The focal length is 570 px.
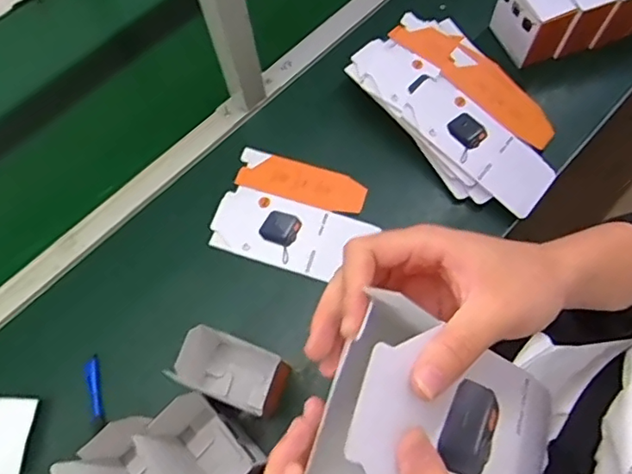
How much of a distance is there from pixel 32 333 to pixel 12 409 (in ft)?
0.28

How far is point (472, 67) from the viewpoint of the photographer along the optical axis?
79.9 cm

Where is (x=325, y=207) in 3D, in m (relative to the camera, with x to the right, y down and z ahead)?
(0.015, -0.044, 0.801)

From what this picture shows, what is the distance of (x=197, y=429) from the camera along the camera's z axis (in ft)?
2.29

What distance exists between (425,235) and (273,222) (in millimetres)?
489

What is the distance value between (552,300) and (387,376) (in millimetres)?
112

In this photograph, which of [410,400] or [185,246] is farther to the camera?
[185,246]

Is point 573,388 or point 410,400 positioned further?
point 573,388

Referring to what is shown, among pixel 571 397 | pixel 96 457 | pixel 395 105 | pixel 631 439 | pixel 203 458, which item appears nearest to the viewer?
pixel 631 439

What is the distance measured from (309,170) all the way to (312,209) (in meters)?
0.06

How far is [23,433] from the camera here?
2.263 ft

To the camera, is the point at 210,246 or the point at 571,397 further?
the point at 210,246

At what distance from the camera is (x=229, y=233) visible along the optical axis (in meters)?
0.78

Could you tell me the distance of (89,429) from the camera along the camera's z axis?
0.71 m

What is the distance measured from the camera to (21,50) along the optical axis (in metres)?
1.01

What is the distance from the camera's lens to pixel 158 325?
76.8 centimetres

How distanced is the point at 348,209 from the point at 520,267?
0.48m

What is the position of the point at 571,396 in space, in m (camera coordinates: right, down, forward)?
(0.192, 0.119, 0.426)

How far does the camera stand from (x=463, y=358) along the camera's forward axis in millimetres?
273

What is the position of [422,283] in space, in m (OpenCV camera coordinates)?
(0.064, 0.027, 0.337)

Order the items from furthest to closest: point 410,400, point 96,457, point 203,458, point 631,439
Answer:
point 203,458 → point 96,457 → point 631,439 → point 410,400

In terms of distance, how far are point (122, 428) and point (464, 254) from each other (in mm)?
453

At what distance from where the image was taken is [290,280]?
30.90 inches
